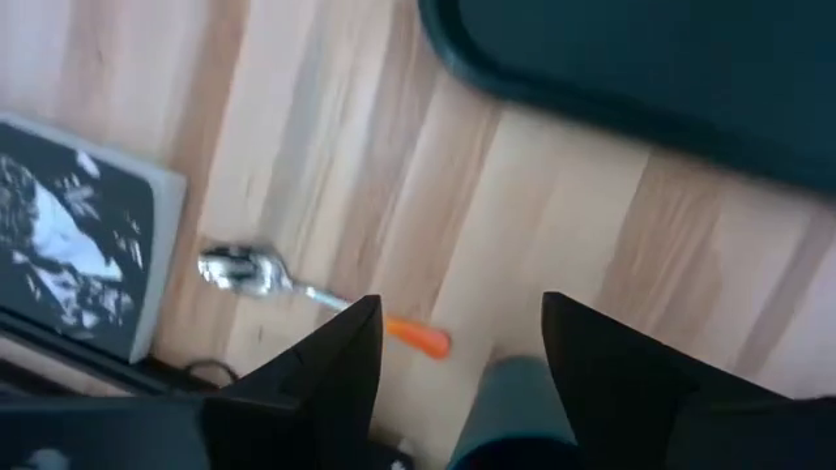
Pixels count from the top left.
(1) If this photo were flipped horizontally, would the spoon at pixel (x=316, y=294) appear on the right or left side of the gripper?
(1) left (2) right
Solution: 2
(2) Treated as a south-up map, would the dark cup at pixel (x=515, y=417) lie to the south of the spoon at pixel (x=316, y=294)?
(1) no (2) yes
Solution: 1
